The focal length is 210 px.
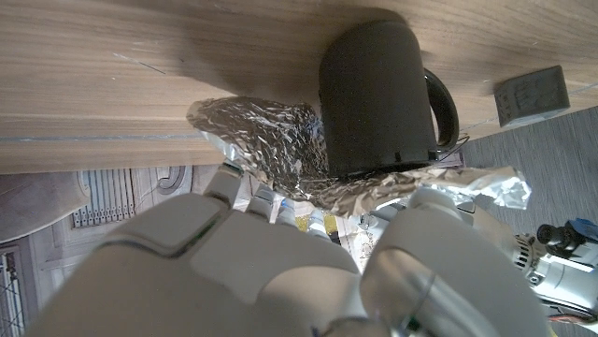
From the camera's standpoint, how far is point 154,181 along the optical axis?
579 millimetres

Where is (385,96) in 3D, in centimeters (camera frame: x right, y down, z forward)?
(5.3, -4.7, 13.3)

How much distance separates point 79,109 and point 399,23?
1.134 feet

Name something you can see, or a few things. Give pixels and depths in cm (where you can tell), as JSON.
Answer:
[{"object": "cube", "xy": [533, 94], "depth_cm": 27.9}, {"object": "foil", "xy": [271, 140]}, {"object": "mug", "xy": [379, 103], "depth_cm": 13.3}]

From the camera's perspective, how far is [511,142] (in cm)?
139.2

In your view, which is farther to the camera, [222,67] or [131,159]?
[131,159]

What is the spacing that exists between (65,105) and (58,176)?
0.445 metres

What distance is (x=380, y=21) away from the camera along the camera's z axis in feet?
0.520

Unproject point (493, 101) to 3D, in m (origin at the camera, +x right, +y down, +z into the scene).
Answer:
(0.340, -0.122, 0.370)

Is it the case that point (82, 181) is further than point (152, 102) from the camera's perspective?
Yes

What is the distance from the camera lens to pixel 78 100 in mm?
223

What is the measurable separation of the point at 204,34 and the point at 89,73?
119mm

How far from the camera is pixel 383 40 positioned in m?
0.147

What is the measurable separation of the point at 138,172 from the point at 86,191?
4.69 inches

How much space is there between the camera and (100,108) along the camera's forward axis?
0.243 m

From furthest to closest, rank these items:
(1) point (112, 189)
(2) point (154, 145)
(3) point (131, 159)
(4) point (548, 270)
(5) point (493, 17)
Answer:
1. (1) point (112, 189)
2. (3) point (131, 159)
3. (2) point (154, 145)
4. (4) point (548, 270)
5. (5) point (493, 17)

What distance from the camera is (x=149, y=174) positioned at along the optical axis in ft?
1.890

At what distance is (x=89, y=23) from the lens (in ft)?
0.456
